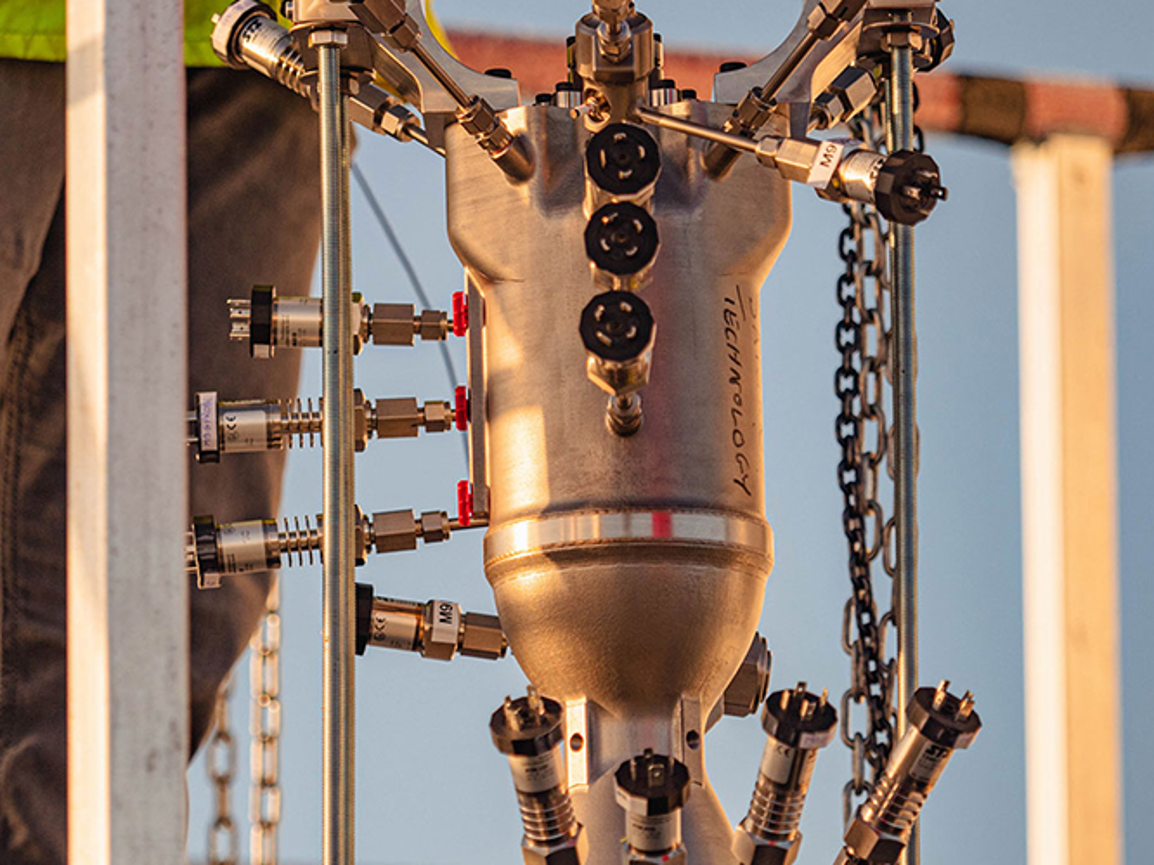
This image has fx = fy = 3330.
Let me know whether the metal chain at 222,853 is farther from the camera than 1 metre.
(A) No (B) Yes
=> (B) Yes
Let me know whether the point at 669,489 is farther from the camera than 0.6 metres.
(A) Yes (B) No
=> (A) Yes
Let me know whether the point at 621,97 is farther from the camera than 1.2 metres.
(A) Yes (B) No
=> (A) Yes
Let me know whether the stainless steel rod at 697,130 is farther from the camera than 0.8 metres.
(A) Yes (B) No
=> (A) Yes
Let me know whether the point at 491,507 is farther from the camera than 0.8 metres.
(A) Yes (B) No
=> (A) Yes
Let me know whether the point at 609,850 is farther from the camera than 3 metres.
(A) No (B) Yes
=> (A) No
